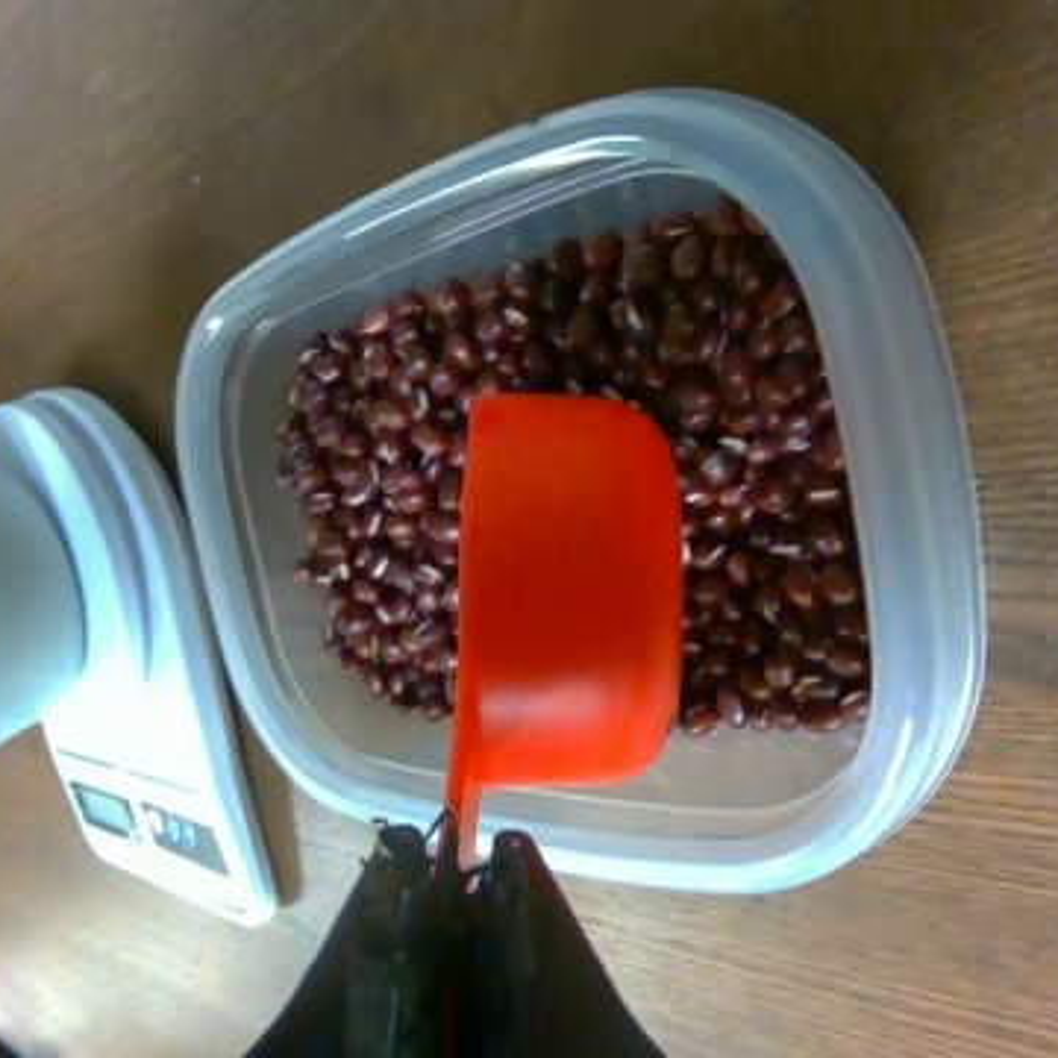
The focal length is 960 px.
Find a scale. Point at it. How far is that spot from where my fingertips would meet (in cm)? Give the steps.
Where the fingertips would meet: at (471, 878), depth ~ 9.5 cm
Scale: at (139, 724), depth ~ 38.2 cm
Forward = object depth - fingertip depth = 38.2 - 9.5 = 28.7 cm
Right of the fingertips ~ -13.4 cm
Down from the fingertips ~ 4.4 cm
Total distance = sqrt(forward**2 + right**2 + down**2) = sqrt(28.7**2 + (-13.4)**2 + 4.4**2) = 32.0 cm
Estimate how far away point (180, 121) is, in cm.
32.1
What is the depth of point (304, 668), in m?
0.22
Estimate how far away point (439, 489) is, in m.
0.19
